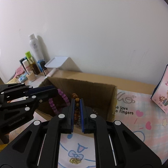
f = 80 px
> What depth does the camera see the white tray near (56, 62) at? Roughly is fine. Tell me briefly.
From where the picture was taken, the white tray near (56, 62) is about 35 centimeters away.
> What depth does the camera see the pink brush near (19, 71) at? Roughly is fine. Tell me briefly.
From where the picture was taken, the pink brush near (19, 71) is about 45 centimeters away.
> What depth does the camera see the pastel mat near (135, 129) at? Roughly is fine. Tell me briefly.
From where the picture was taken, the pastel mat near (135, 129) is about 17 centimeters away.
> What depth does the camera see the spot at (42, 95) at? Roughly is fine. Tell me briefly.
From where the picture was taken, the spot at (42, 95) is about 12 centimeters away.
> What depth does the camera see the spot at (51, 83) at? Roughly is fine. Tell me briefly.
From where the picture was taken, the spot at (51, 83) is about 21 centimeters away.
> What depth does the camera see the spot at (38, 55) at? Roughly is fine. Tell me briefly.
From where the picture was taken, the spot at (38, 55) is about 36 centimeters away.
